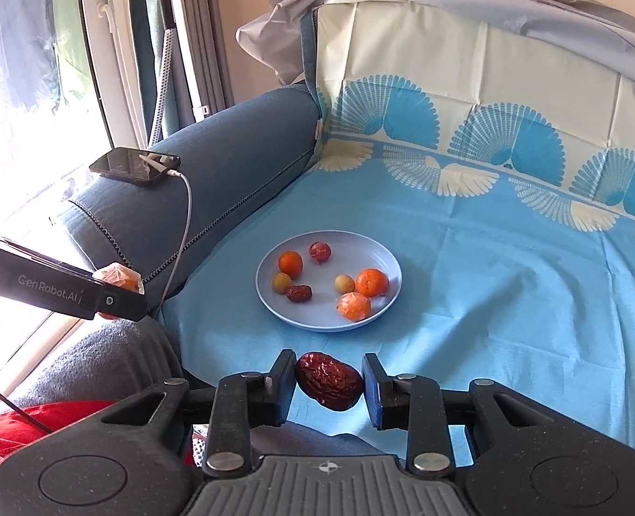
The distance between the camera and the wrinkled red date at 329,380 comes out to 0.123 meters.
The distance between the lens and the spot at pixel 185,403 is 0.083 meters.
Of the spot at pixel 317,189 and the pale blue plate at 380,255, the more remote from the camera is the spot at pixel 317,189.
Looking through the camera, the spot at pixel 476,293 is about 0.442 meters away.
Relative to the camera, the spot at pixel 74,325 sits at a depth of 1.007 meters.
From the camera's viewpoint, the farther of the spot at pixel 491,503 and the spot at pixel 422,54 is the spot at pixel 422,54.
In camera coordinates, the spot at pixel 547,69 has a depth of 0.532 meters.
